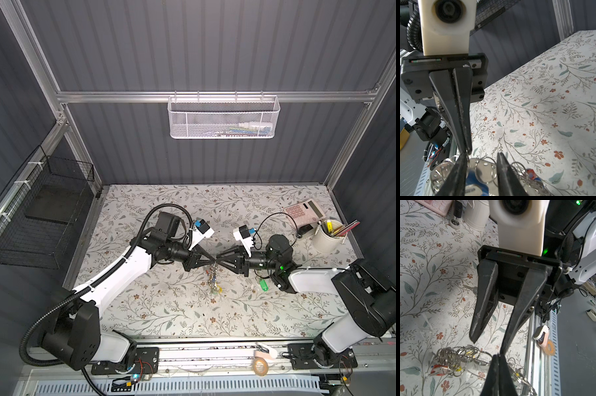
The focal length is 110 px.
From the fingertips, how would one move along the gripper's axes to arrive at the blue tag at (475, 185)? Roughly is fine. Reply in plain English.
In the tool frame, the blue tag at (475, 185) is offset from the fingertips by 5 millimetres to the left, 23 millimetres down and 8 millimetres back.
